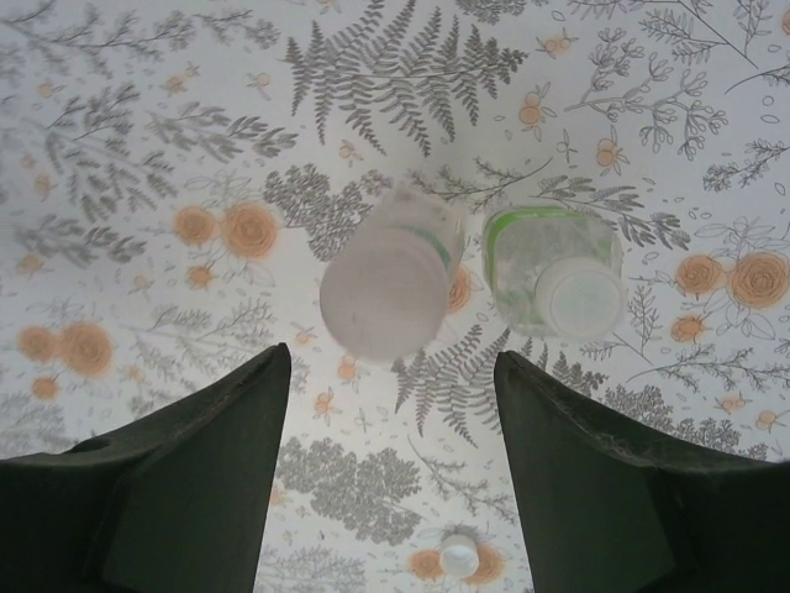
> Which direction in the camera image, right or left, would you advise sending the gripper so it ends up nearer the green-tinted bottle at (x=552, y=272)?
right
> Someone faces the lens and wants the green-tinted bottle at (x=552, y=272). Starting from the white-and-green-label bottle at (x=383, y=290), which way should they reach, their right or left?
left
> Adding atmospheric haze in post, where far objects fade toward gray, which of the white-and-green-label bottle at (x=383, y=290) or the loose bottle cap at (x=458, y=559) would fade more toward gray?
the loose bottle cap
> Suppose the image is rotated 180 degrees. Which of the white-and-green-label bottle at (x=383, y=290) or the loose bottle cap at (x=458, y=559) would end up nearer the bottom edge?
the white-and-green-label bottle
> If a level laser beam moves downward across the image from its top, which of the loose bottle cap at (x=458, y=559) or the white-and-green-label bottle at (x=383, y=290) does it cross first?
the white-and-green-label bottle
